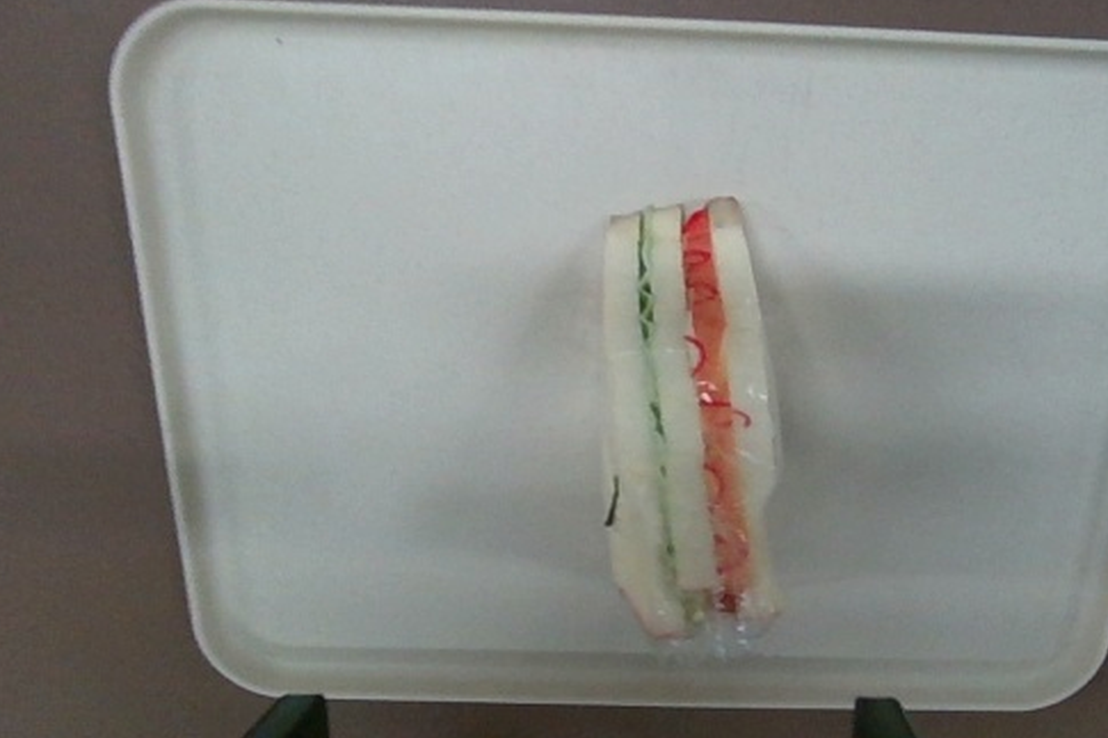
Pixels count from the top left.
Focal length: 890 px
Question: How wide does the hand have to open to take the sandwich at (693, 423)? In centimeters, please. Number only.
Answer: 5.5

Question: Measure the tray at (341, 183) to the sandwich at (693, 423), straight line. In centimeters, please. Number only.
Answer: 15.1

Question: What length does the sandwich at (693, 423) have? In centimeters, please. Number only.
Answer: 14.3

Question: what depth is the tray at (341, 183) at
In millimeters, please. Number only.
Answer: 309

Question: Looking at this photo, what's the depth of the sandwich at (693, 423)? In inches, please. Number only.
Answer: 11.1

